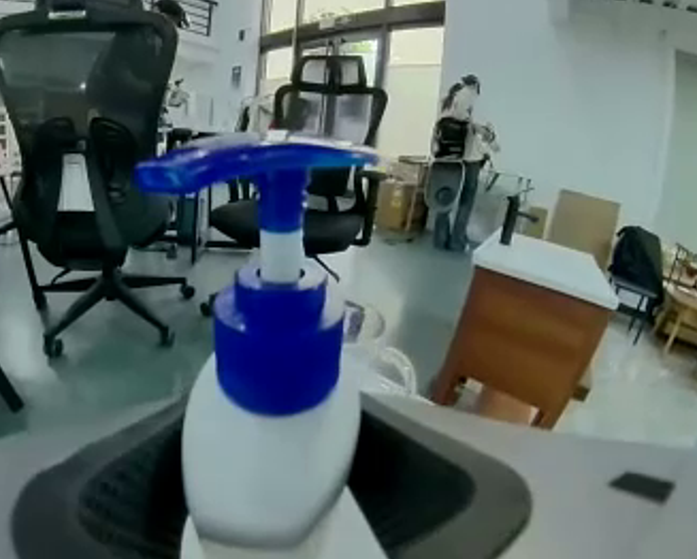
In the actual world, the bottle at column 267, row 423 is how far from the surface at column 75, row 308? Answer in a sentence.
The direct distance between the bottle at column 267, row 423 and the surface at column 75, row 308 works out to 1.15 m.
What depth does the camera see the bottle at column 267, row 423 at? Answer in a sentence.
Seen from the camera, the bottle at column 267, row 423 lies at a depth of 0.08 m.
How far is it from the surface at column 325, row 37 over to the surface at column 199, row 82? Answer in a sentence.
Between the surface at column 325, row 37 and the surface at column 199, row 82, the distance is 2.81 m.
If I drew a straight line from the surface at column 563, row 199 to the surface at column 476, row 30, how long would it be? Answer in a sentence.
In the real scene, the surface at column 563, row 199 and the surface at column 476, row 30 are separated by 1.99 m, point to point.
nearer the camera? the surface at column 410, row 56 or the surface at column 476, row 30
Answer in a sentence.
Of the surface at column 410, row 56 and the surface at column 476, row 30, the one in front from the camera's view is the surface at column 476, row 30.
